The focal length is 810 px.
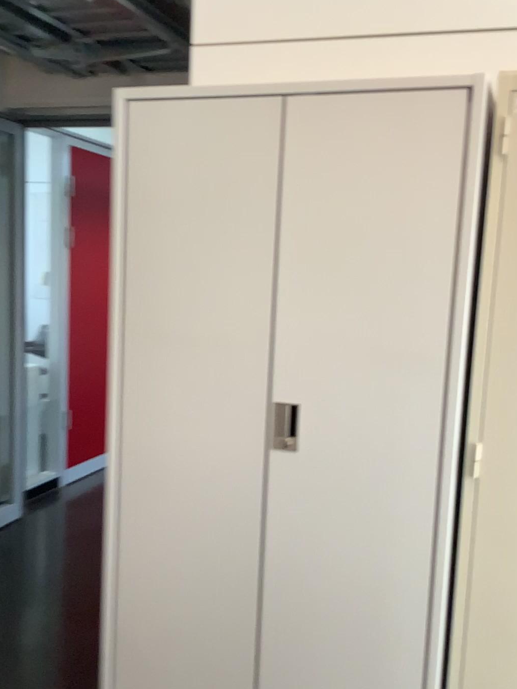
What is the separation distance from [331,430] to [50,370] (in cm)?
312

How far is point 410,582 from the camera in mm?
2095

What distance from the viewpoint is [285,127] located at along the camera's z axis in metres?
2.12

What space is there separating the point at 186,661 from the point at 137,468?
1.93ft

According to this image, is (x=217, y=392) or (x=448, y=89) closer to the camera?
(x=448, y=89)

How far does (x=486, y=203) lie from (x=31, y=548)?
2.86 m

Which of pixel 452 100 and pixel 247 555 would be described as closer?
pixel 452 100

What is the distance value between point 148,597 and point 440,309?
1.19 m

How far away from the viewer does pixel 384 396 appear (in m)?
2.08

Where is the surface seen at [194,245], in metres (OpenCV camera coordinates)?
(-0.18, -0.27, 2.22)

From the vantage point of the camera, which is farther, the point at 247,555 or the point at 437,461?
the point at 247,555

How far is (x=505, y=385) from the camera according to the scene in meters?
2.01

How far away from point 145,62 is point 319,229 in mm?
1850

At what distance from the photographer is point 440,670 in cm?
210

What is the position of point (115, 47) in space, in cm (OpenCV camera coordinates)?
(-60, -124, 339)

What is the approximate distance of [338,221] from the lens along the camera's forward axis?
209 cm

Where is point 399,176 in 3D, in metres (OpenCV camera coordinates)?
(0.35, -0.42, 2.03)

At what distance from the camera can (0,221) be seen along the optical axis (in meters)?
4.22

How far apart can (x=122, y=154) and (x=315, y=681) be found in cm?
156

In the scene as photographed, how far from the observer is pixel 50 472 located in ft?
16.1

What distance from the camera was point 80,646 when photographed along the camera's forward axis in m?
2.87
